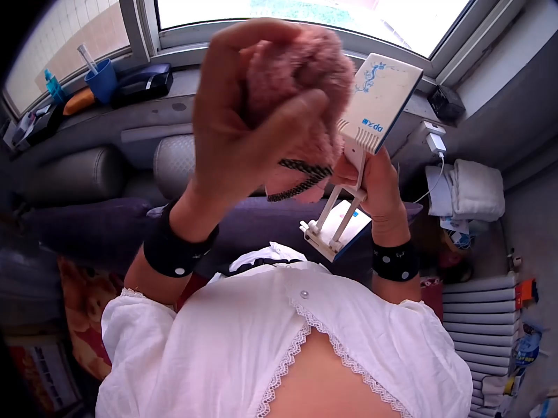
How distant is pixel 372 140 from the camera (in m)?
0.16

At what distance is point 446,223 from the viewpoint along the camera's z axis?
55.5cm

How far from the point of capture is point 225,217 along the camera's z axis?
44.7 centimetres

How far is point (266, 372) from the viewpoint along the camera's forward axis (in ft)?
0.41

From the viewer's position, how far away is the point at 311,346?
0.505ft

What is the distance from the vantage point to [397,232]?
0.759 feet

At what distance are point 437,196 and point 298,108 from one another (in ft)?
2.29

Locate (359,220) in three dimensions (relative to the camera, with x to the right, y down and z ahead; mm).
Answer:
(123, 18, 313)

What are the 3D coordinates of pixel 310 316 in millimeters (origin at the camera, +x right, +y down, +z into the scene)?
(26, 95, 171)

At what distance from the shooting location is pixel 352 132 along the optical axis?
6.64 inches

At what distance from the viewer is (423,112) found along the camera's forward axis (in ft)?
1.44

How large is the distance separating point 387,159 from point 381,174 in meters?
0.02

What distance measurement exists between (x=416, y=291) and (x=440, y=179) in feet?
1.70

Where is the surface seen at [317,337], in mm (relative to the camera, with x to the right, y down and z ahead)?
(31, 114, 164)

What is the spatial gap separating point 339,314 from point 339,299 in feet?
0.07

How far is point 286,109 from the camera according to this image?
0.295ft

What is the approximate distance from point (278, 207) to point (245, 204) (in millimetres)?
69

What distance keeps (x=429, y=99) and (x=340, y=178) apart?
53.3cm
